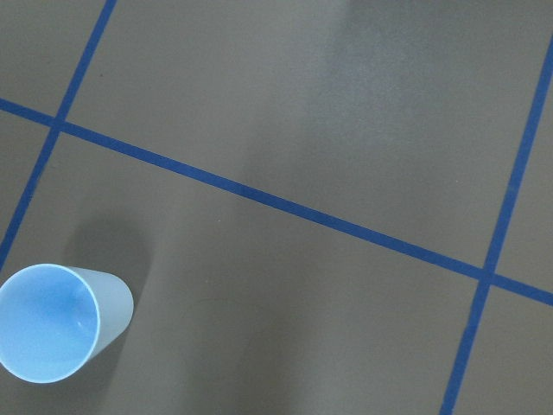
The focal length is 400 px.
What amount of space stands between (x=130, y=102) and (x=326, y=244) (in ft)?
0.722

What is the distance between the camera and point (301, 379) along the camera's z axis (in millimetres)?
333

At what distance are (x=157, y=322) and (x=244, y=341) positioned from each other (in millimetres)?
77

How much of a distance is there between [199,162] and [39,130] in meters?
0.154

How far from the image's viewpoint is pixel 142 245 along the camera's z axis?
35.2 cm

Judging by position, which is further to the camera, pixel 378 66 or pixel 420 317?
pixel 378 66

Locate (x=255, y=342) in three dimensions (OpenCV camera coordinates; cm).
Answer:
(-1.8, 11.6, 33.8)

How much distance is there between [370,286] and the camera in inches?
13.33

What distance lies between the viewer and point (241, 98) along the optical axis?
14.22 inches

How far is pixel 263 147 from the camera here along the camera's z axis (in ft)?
1.167

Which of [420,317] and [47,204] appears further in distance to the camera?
[47,204]

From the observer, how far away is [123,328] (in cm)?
33.3

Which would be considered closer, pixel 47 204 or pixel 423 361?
pixel 423 361

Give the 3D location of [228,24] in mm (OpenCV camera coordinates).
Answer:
(-45, -168, 369)

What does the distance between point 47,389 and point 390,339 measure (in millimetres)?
298

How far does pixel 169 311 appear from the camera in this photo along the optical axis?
34.5 cm

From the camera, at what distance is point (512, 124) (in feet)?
1.137

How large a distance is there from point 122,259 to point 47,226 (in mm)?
76

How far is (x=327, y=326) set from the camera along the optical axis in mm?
337

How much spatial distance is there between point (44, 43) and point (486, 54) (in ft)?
1.337

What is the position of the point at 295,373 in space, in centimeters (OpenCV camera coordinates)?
(1.6, 14.0, 33.4)
